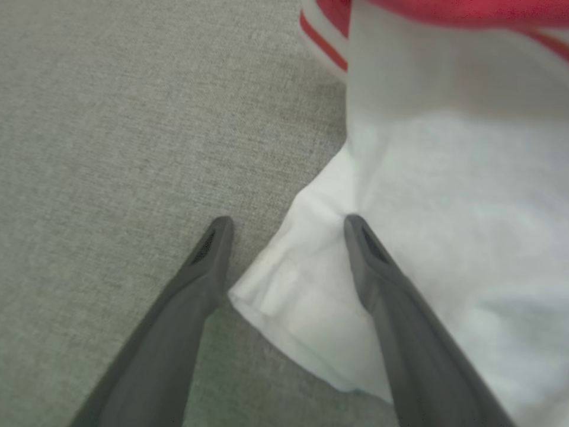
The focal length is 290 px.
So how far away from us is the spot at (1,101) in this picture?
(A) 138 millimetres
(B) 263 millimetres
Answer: A
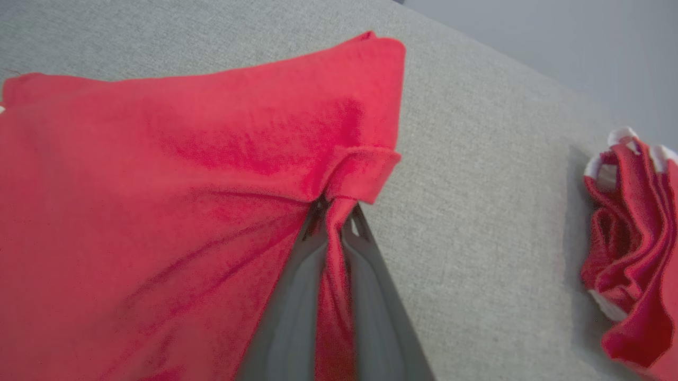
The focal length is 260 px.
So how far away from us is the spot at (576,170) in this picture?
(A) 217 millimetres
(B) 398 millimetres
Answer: A
